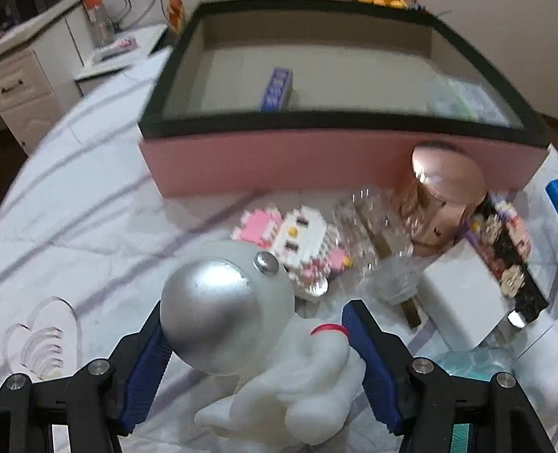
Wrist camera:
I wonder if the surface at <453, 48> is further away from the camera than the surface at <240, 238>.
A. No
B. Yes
B
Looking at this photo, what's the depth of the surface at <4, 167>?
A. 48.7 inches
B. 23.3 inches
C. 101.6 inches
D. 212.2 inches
A
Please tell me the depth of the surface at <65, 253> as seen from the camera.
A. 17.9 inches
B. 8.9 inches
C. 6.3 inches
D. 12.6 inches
C
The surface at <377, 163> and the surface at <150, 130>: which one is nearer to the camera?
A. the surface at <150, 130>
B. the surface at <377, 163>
A
